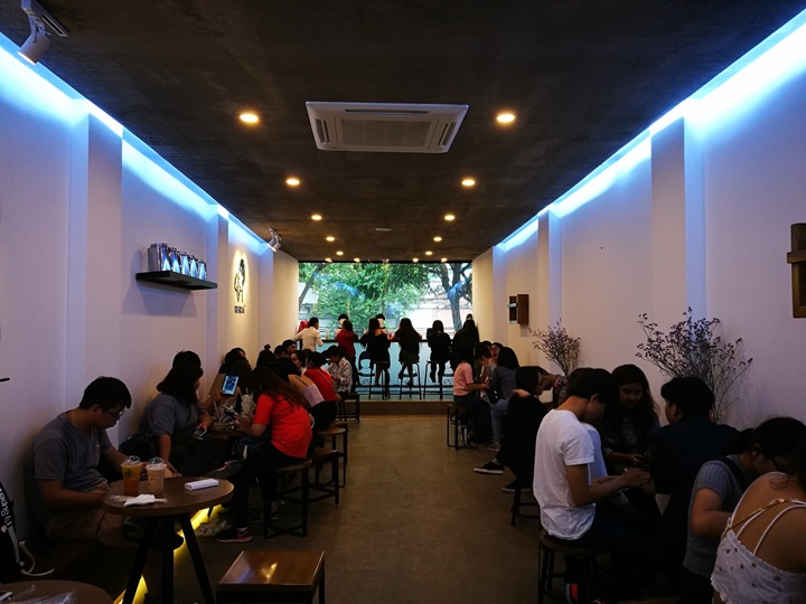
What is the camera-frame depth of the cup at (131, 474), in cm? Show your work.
Edge pixels: (131, 456), (131, 496)
Actual size across the view ≈ 17.8 cm
Apparent size = 496 - 456 = 40 px
Focal length ≈ 630 px
Distance = focal length * actual size / apparent size = 630 * 17.8 / 40 = 280.4 cm
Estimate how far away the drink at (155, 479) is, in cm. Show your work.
Edge pixels: (158, 459), (158, 495)
Actual size across the view ≈ 16.7 cm
Apparent size = 495 - 459 = 36 px
Distance = focal length * actual size / apparent size = 630 * 16.7 / 36 = 292.2 cm
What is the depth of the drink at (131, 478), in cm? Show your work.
Edge pixels: (131, 456), (131, 496)
Actual size across the view ≈ 17.7 cm
Apparent size = 496 - 456 = 40 px
Distance = focal length * actual size / apparent size = 630 * 17.7 / 40 = 278.8 cm
